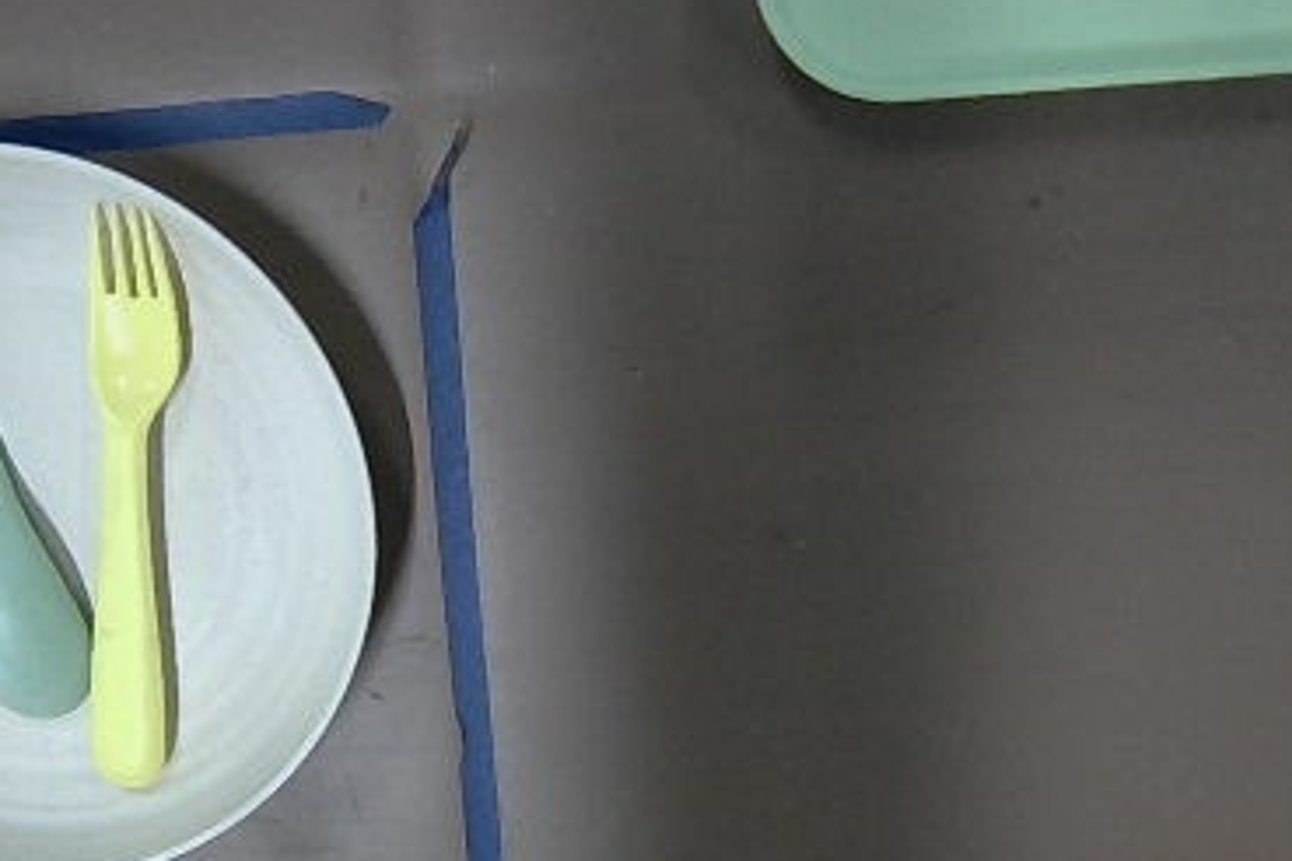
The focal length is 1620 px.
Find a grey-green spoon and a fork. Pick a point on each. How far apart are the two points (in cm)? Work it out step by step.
Grey-green spoon: at (19, 617), depth ≈ 44.8 cm
Fork: at (134, 274), depth ≈ 42.4 cm
Difference in the image plane ≈ 9.8 cm
Depth difference = 44.8 − 42.4 = 2.4 cm
Distance = √(difference in the image plane² + depth difference²) = √(9.8² + 2.4²) = 10.1 cm
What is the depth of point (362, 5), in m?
0.415
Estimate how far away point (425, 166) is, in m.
0.424
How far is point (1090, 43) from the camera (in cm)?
40.2
